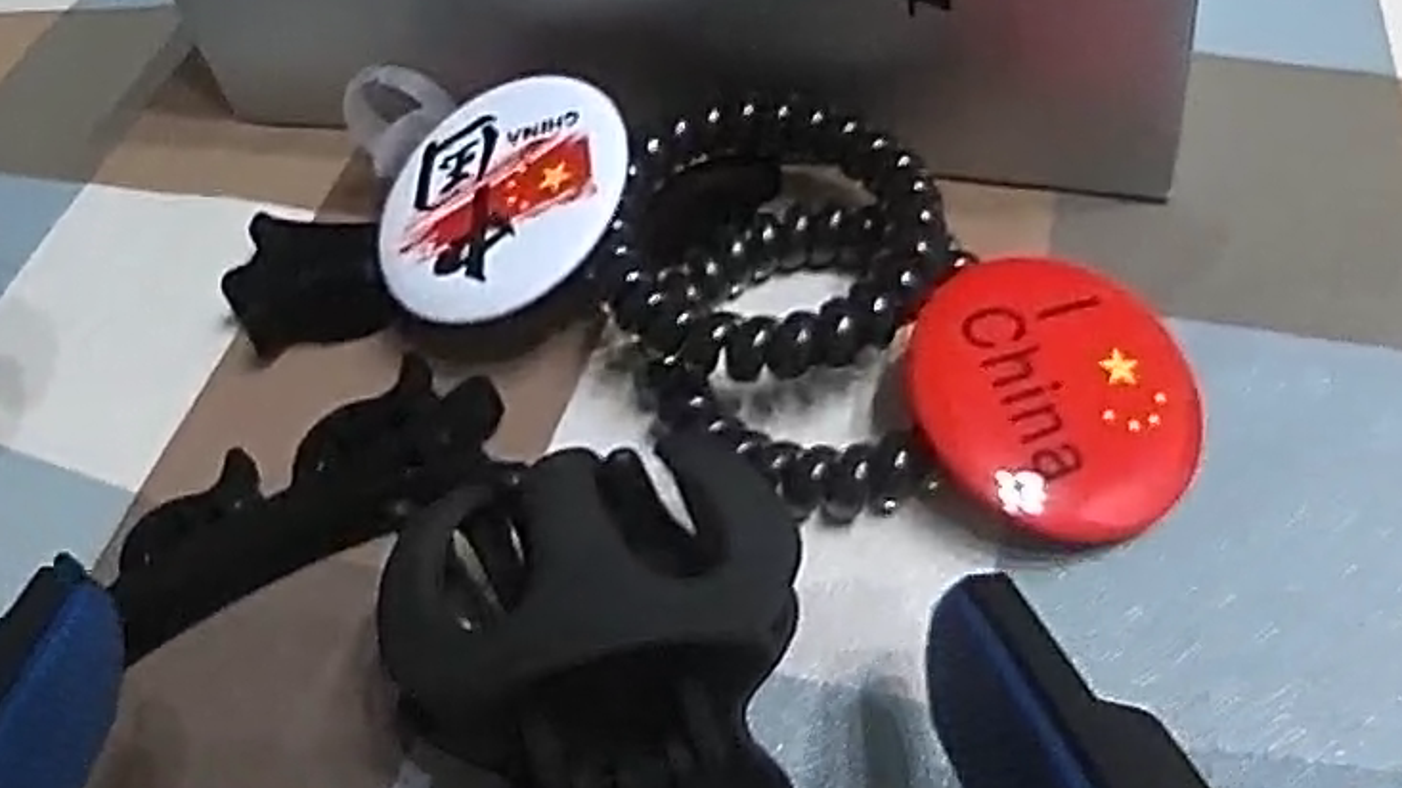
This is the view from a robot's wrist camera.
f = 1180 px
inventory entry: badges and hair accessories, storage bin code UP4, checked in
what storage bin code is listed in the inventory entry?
the storage bin code listed is UP4.
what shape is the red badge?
round
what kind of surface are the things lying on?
a checked surface in blue, white and brown
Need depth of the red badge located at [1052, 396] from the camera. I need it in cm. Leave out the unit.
13.6
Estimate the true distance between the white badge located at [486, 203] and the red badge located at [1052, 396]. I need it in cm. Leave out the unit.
8.3
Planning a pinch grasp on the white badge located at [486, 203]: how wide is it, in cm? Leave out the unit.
4.4
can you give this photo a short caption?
two china badges lie among black hair clips and shiny black coils on a checked surface.
